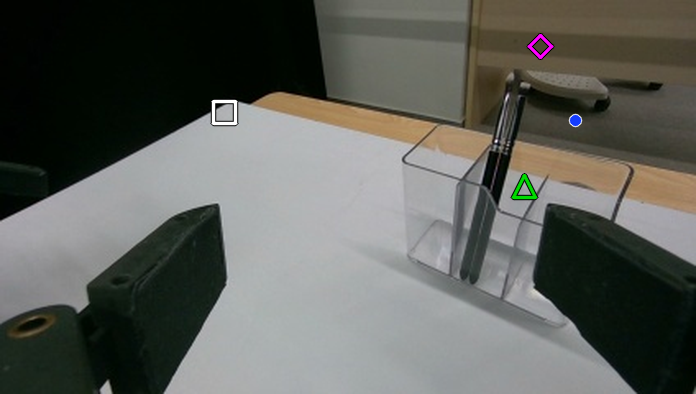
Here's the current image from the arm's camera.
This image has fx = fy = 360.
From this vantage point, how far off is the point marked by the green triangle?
~263 mm
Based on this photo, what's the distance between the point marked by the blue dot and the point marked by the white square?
~1558 mm
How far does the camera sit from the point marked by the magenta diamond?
~1234 mm
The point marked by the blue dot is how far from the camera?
~1564 mm
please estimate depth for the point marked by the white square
~613 mm
